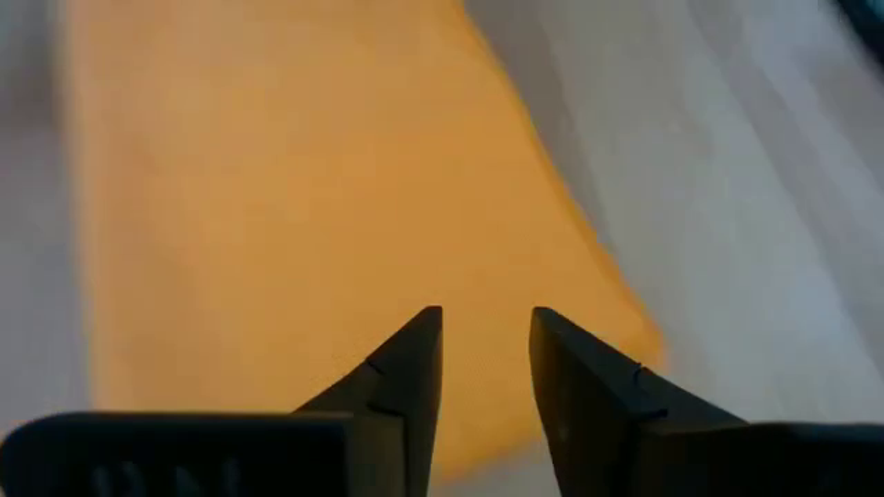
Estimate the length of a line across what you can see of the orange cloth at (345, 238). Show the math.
Real size: about 22.4 cm
Endpoints: (82, 238), (594, 238)
Size in pixels = 594 - 82 = 512 px
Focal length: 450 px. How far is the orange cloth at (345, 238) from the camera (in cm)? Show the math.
Depth = focal length * real size / size in pixels = 450 * 22.4 / 512 = 19.7 cm
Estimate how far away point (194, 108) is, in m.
0.22
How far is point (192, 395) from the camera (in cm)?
16.6
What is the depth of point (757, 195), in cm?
21.5
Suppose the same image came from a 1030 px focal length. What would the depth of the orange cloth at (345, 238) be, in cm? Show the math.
Depth = focal length * real size / size in pixels = 1030 * 22.4 / 512 = 45.1 cm
